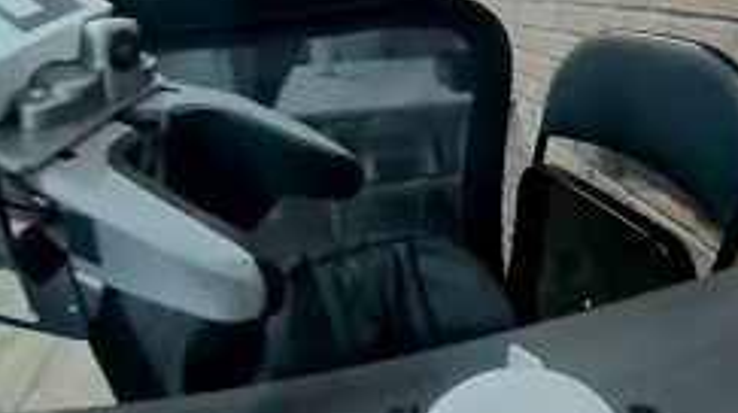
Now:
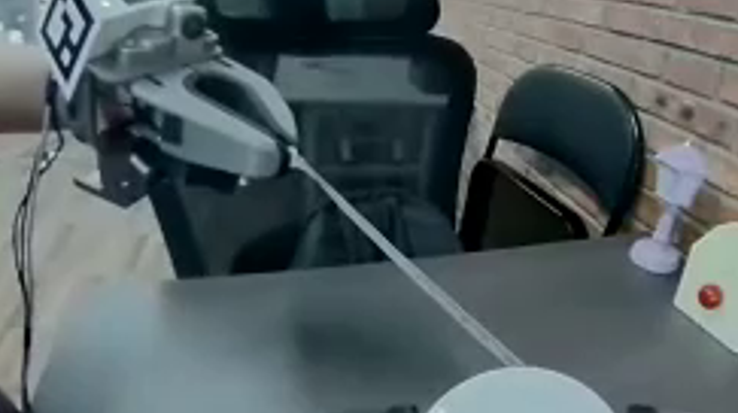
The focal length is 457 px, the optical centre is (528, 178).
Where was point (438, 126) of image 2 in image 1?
[471, 127]
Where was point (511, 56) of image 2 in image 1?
[554, 31]
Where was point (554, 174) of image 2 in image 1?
[627, 176]
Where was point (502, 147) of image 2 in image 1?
[554, 146]
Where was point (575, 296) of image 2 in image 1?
[711, 394]
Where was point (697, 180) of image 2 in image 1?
out of view
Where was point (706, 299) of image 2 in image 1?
out of view
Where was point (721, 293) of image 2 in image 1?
out of view
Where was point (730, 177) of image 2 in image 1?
out of view
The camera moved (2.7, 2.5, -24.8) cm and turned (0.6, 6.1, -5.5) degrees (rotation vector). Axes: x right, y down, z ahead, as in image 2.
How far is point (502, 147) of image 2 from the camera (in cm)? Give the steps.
In image 1: (554, 146)
Lens distortion: small
Corrected for the turn = (554, 146) rotated by (-0.6, -6.1, 5.5) degrees = (508, 151)
Shift in x = 508 − 502 = 6 px, too small to triangulate
Estimated depth ≈ 123.1 cm
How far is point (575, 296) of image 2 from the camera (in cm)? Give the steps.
In image 1: (711, 394)
Lens distortion: too large to triangulate
Estimated depth ≈ 56.9 cm
